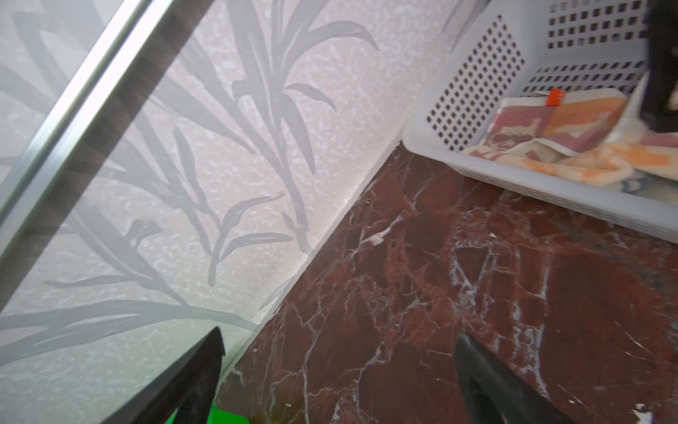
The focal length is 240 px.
Prompt: to reach the orange tag the gripper should move how much each direction in its frame
[A] 27.7 cm right, 7.6 cm down, 26.1 cm forward [B] 27.7 cm left, 7.6 cm down, 26.1 cm forward [C] 27.7 cm left, 7.6 cm up, 26.1 cm forward [D] 27.7 cm right, 7.6 cm up, 26.1 cm forward
Response: D

